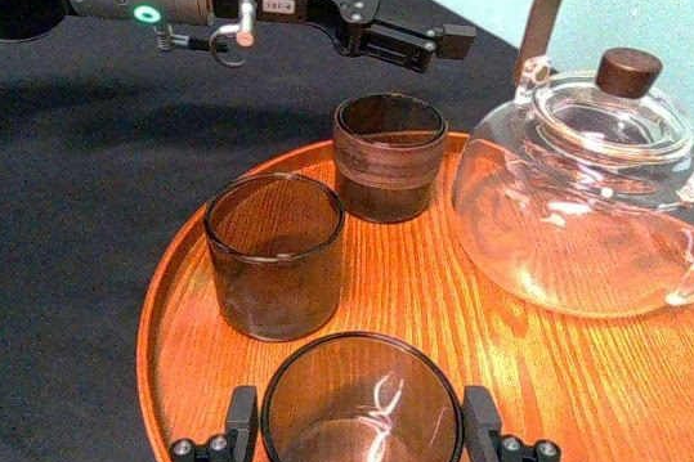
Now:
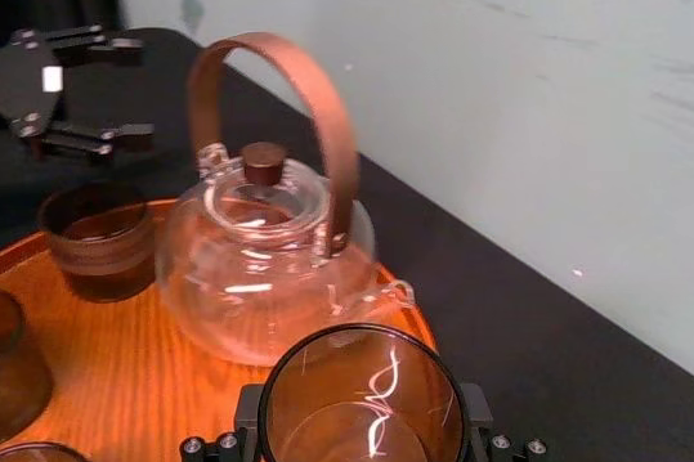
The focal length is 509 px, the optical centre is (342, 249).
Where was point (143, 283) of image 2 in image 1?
[418, 210]
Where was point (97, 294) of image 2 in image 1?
[372, 211]
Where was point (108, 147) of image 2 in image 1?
[431, 45]
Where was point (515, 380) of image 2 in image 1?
out of view
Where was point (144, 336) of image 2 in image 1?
[424, 262]
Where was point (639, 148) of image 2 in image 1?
out of view
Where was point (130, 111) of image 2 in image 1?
hidden
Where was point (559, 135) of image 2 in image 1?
out of view
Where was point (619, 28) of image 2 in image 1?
out of view
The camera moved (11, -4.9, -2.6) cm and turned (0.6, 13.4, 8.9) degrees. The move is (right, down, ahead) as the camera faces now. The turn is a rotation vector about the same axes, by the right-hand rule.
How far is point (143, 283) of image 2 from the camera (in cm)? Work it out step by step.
In image 1: (418, 210)
Lens distortion: small
Without the rotation = (418, 210) rotated by (-0.6, -13.4, -8.9) degrees = (292, 214)
Shift in x = 292 - 143 = 149 px
Pixels from centre = 292 - 342 = -50 px
Depth = (focal length * move right - pixels from centre * move ahead) / shift = (509 * 11 - (-50) * (-2.6)) / 149 = (5599 - 130) / 149 = 5469 / 149 = 36.7 cm
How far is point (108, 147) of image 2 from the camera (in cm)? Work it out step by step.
In image 1: (431, 45)
Lens distortion: small
Without the rotation = (431, 45) rotated by (-0.6, -13.4, -8.9) degrees = (280, 50)
Shift in x = 280 - 108 = 172 px
Pixels from centre = 280 - 342 = -62 px
Depth = (focal length * move right - pixels from centre * move ahead) / shift = (509 * 11 - (-62) * (-2.6)) / 172 = (5599 - 161.2) / 172 = 5437.8 / 172 = 31.6 cm
